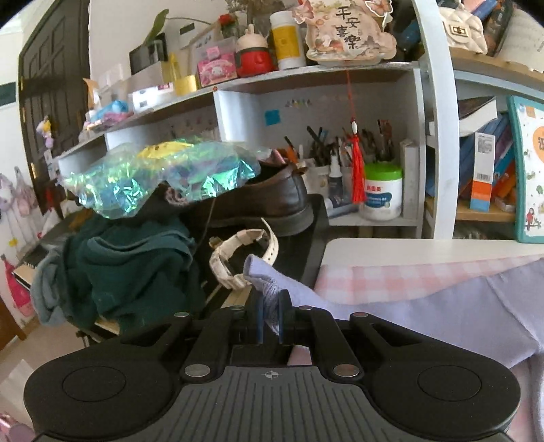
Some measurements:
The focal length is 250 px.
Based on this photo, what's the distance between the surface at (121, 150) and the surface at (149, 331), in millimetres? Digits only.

410

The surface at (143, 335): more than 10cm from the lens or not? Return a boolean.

False

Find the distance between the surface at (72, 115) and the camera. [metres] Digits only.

0.914

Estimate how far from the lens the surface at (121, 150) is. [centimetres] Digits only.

36.9

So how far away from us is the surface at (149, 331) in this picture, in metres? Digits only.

0.073

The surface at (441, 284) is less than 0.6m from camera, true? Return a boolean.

True

